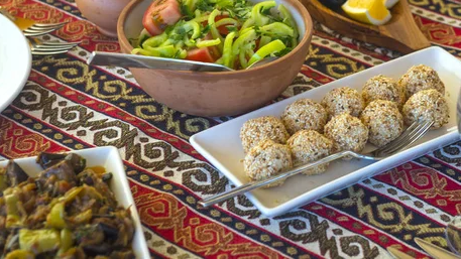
- Can you measure the white rectangular plate at (x=339, y=170) to the clay salad bowl at (x=220, y=82)?
A) 2in B) 1in C) 6in D) 3in
- C)
